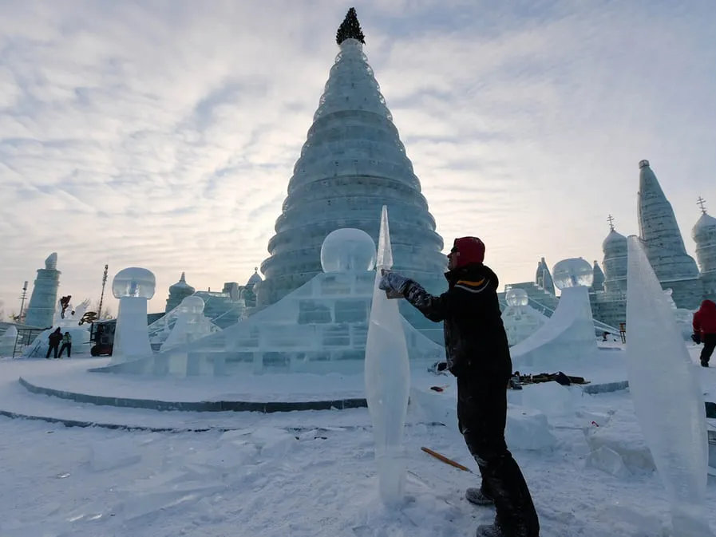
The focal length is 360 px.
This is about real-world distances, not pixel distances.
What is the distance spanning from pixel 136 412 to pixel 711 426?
589 cm

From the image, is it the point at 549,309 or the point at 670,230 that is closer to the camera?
the point at 549,309

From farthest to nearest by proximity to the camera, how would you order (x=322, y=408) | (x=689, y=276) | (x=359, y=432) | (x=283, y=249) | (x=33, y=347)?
(x=689, y=276), (x=33, y=347), (x=283, y=249), (x=322, y=408), (x=359, y=432)

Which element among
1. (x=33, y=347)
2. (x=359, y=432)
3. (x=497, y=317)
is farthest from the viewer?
(x=33, y=347)

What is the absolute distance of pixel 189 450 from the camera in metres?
3.22

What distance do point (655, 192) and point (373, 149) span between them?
29904 mm

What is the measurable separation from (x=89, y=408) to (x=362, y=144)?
10450 millimetres

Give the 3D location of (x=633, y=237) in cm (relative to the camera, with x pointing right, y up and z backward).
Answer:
(166, 19, -212)

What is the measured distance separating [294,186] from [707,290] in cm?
2843

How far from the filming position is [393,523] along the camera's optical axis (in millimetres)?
2007

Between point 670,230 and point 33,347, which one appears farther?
point 670,230

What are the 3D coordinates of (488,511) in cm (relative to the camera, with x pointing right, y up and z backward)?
(79, -146, -213)

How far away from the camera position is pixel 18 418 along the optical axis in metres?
4.57

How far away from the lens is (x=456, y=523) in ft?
6.63

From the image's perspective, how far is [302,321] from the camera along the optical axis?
6992 millimetres

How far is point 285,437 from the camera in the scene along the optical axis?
336 cm

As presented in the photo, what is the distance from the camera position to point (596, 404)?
15.0 feet

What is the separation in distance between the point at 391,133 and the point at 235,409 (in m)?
11.4

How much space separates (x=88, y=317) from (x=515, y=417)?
104 feet

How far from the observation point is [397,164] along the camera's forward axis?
12.4 metres

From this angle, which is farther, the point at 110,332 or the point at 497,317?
the point at 110,332

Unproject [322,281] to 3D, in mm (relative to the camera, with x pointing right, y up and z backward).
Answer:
(-701, -253, -7222)

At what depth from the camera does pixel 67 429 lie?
407 cm
